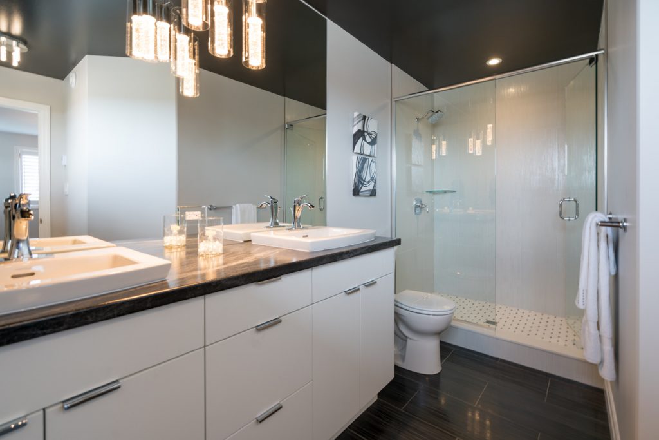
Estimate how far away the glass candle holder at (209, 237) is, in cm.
139.3
